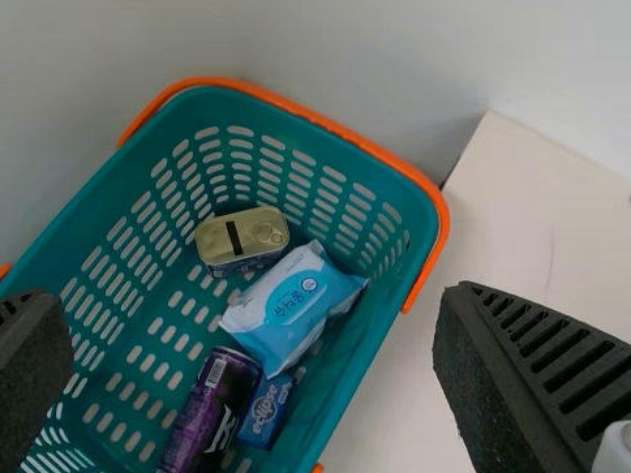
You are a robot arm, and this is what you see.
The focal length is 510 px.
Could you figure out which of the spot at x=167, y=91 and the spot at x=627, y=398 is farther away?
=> The spot at x=167, y=91
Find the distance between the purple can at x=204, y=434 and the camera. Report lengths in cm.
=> 45.1 cm
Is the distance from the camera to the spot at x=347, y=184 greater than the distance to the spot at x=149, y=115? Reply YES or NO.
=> YES
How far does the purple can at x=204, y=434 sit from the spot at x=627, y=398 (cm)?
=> 43.1 cm
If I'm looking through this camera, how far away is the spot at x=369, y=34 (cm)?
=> 53.9 cm
